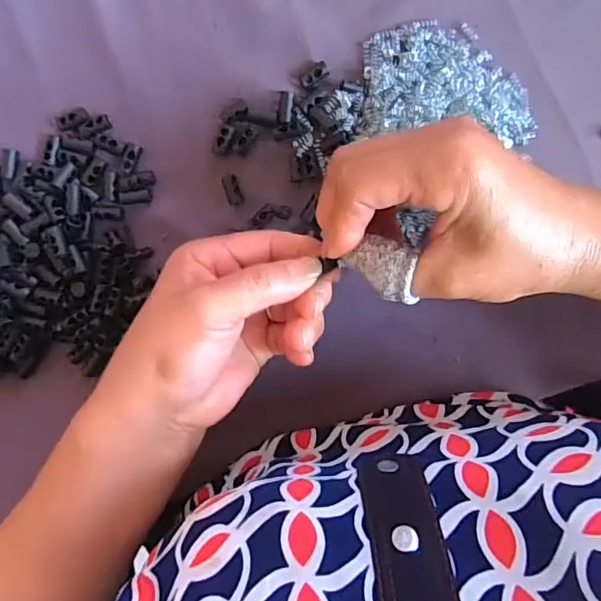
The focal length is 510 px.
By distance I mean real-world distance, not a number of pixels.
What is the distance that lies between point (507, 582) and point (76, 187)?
29.8cm

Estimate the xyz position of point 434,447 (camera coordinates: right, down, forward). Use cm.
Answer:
(6.7, 7.2, 25.6)

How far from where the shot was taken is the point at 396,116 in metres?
0.293

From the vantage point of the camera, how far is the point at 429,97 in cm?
28.9

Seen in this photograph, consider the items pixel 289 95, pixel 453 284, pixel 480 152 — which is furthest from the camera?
pixel 289 95

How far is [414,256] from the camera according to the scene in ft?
0.718

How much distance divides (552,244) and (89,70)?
28.4 centimetres

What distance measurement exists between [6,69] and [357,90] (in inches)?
8.58

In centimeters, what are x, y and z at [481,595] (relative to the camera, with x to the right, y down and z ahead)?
(6.6, 10.6, 18.9)

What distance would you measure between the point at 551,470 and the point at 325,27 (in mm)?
268

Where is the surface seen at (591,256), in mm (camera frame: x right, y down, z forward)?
(122, -19, 208)

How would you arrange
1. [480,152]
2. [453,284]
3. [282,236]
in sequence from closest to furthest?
[480,152] → [453,284] → [282,236]

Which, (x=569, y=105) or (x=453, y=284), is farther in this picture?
(x=569, y=105)

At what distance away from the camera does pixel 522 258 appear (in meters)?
0.204

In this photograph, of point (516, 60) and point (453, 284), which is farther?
point (516, 60)

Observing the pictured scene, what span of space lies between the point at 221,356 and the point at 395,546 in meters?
0.108

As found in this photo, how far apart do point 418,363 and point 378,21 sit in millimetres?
213

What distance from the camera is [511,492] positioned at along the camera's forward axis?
0.212 meters

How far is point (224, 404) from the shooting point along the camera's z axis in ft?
0.861

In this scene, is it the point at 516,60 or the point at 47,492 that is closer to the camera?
the point at 47,492

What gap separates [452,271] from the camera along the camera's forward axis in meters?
0.211

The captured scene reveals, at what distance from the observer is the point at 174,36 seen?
311mm

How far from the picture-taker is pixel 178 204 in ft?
1.066
